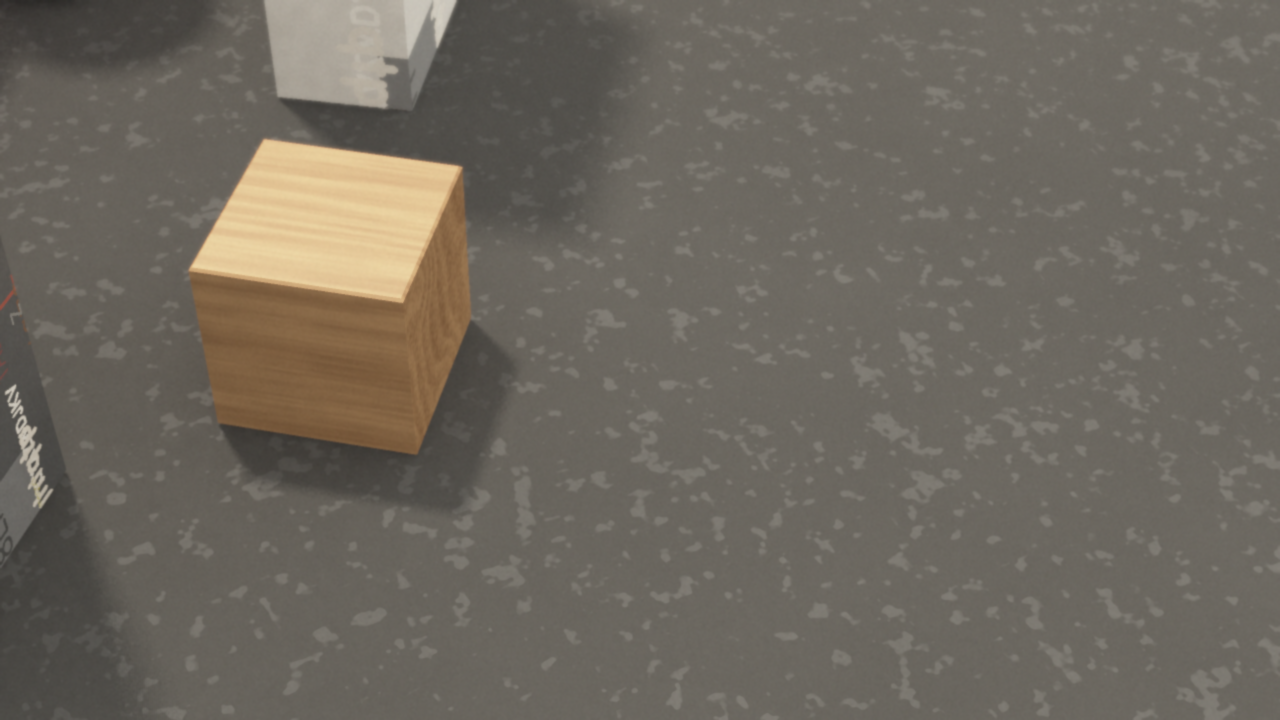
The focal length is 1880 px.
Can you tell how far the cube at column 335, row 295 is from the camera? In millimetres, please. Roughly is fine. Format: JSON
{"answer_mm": 378}

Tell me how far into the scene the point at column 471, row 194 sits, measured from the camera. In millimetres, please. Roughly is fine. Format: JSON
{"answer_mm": 473}

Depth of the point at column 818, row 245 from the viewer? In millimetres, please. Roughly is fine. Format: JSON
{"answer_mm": 461}

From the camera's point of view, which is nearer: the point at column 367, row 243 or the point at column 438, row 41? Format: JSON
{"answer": "point at column 367, row 243"}

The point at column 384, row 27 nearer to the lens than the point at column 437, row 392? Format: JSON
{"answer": false}

